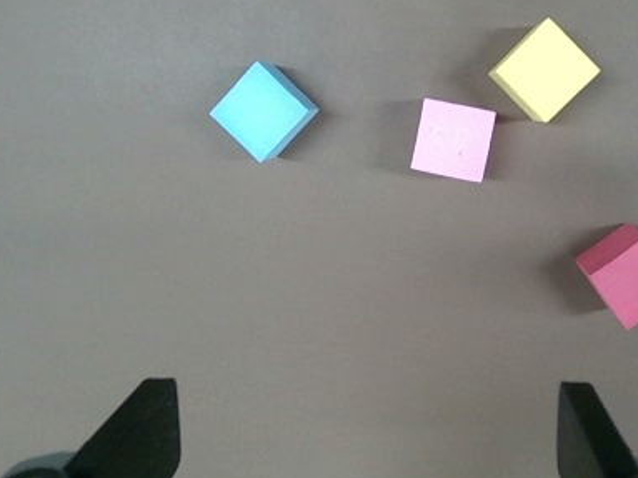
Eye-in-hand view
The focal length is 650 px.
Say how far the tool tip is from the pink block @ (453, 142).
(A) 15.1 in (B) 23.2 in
A
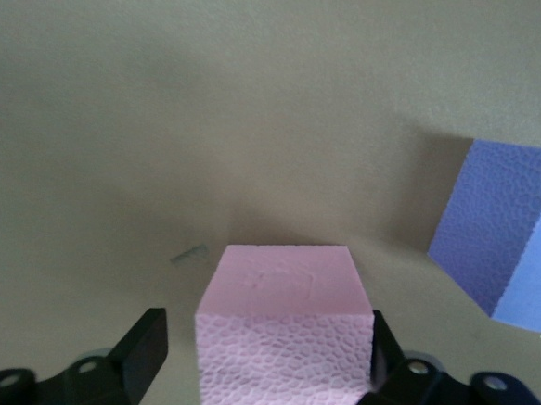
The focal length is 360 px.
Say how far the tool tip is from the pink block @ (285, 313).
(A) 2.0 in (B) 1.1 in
A
